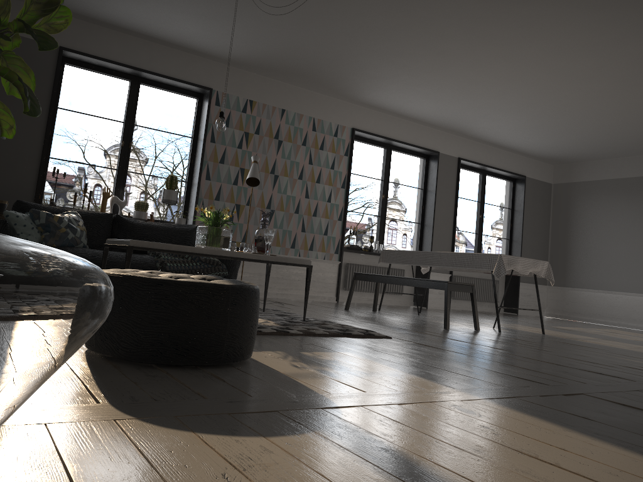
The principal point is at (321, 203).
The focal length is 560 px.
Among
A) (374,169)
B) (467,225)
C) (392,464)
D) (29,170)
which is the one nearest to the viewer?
(392,464)

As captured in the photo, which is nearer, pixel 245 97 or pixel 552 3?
pixel 552 3

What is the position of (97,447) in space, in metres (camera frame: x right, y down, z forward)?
(-0.48, 0.53, 1.20)

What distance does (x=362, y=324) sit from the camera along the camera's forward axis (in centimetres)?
495

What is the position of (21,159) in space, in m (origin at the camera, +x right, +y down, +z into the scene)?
(-3.23, -0.47, 5.98)

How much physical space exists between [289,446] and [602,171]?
34.3 feet

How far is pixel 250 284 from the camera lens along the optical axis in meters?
2.47

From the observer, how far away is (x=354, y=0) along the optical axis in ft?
17.3

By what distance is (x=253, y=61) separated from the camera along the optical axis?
7.14m

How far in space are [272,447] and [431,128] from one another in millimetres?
8453

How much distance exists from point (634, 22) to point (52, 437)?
570cm

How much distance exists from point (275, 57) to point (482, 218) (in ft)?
17.3

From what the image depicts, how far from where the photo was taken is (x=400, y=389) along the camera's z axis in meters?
2.18

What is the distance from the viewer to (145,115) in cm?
3763

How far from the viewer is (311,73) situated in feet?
24.1

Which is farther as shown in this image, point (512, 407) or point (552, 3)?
point (552, 3)

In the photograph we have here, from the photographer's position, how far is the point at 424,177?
947cm

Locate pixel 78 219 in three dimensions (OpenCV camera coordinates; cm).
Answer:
(-223, 16, 511)

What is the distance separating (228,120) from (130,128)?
49.1 inches

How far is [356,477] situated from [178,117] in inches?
1557

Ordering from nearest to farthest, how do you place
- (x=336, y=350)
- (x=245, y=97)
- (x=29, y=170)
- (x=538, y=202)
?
(x=336, y=350) → (x=29, y=170) → (x=245, y=97) → (x=538, y=202)

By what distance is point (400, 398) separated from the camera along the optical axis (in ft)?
6.60

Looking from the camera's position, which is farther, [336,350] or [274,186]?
[274,186]
